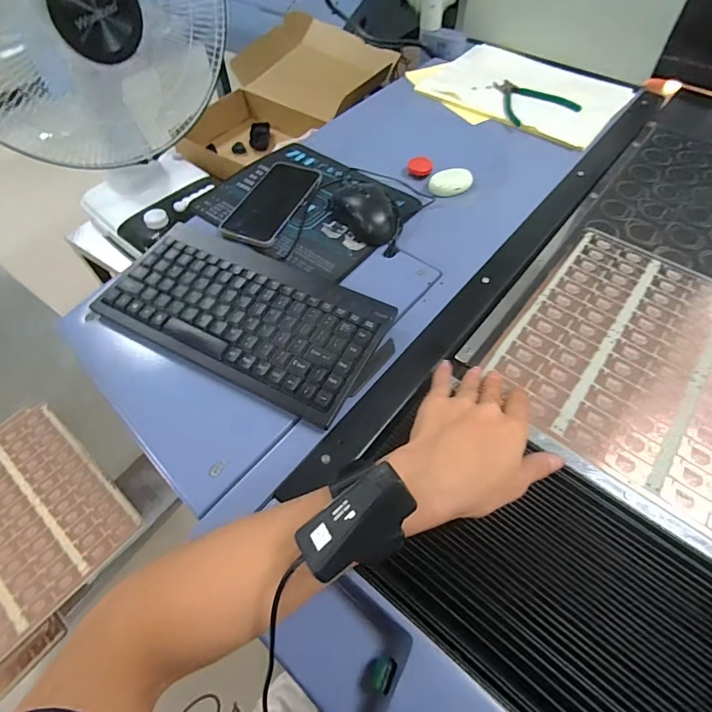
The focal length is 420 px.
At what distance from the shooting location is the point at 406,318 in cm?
46.0

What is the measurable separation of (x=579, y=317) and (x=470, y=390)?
0.578 ft

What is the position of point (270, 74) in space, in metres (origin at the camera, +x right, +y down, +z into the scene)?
(-0.242, -0.800, 1.190)

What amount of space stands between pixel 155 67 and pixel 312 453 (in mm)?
809

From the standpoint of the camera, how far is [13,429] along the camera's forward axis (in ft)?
2.270

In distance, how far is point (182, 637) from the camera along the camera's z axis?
250mm

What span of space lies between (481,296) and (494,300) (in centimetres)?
1.5

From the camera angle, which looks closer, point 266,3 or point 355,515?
point 355,515

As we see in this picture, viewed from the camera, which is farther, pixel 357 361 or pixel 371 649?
pixel 357 361

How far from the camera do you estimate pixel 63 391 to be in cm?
71.6

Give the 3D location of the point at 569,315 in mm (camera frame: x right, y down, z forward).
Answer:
(233, -44, 459)

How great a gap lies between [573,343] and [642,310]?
9.7 cm

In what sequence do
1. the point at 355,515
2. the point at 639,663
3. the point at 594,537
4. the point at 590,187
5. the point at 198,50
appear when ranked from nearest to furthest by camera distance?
the point at 355,515 < the point at 639,663 < the point at 594,537 < the point at 590,187 < the point at 198,50

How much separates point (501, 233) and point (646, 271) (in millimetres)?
171

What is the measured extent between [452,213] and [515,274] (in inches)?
5.22

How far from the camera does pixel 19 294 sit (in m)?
0.859

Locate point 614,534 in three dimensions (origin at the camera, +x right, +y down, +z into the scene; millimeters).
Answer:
(205, 141, 338)

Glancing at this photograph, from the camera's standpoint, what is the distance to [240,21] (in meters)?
1.267

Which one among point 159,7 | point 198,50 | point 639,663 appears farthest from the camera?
point 198,50

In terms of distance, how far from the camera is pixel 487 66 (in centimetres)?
76.6

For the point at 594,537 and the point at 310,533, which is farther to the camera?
the point at 594,537

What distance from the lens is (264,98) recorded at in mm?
1143

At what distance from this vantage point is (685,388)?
1.336 ft
